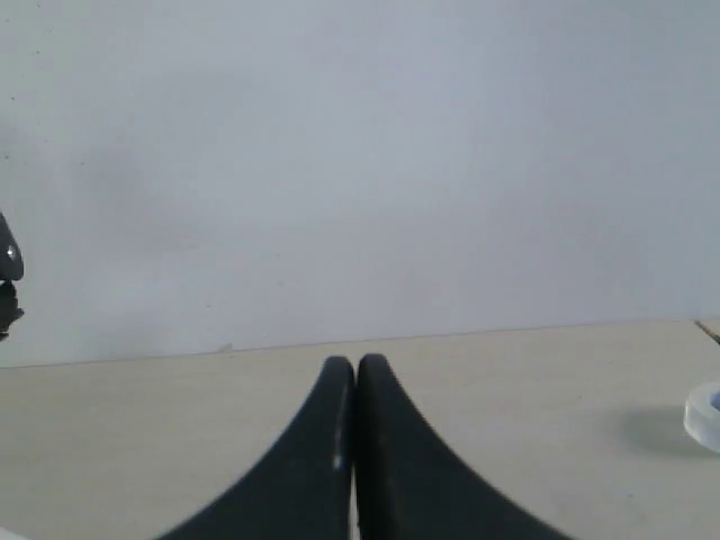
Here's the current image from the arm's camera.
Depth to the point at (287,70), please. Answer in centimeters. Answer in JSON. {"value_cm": 61.7}
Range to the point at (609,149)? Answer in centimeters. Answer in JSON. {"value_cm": 62.8}
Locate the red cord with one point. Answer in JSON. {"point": null}
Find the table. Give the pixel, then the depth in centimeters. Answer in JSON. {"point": [540, 384], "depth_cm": 60.8}
